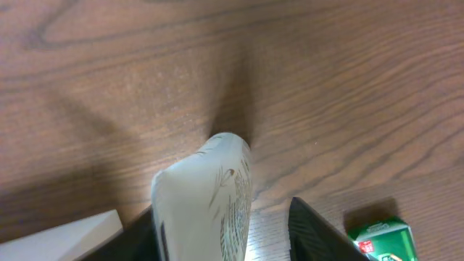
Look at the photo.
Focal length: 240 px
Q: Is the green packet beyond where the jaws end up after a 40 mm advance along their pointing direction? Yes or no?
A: yes
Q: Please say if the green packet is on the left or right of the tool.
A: right
